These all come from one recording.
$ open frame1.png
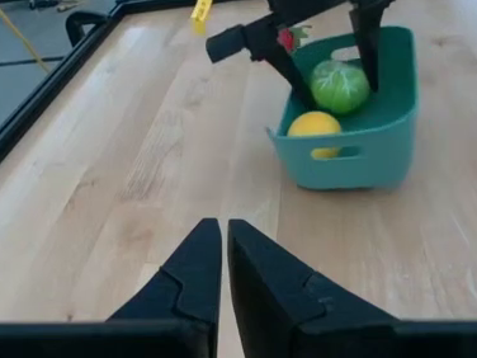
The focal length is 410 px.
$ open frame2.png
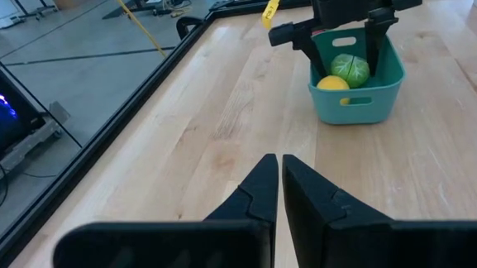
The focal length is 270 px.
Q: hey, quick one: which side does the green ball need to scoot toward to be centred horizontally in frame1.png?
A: left
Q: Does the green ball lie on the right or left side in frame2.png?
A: right
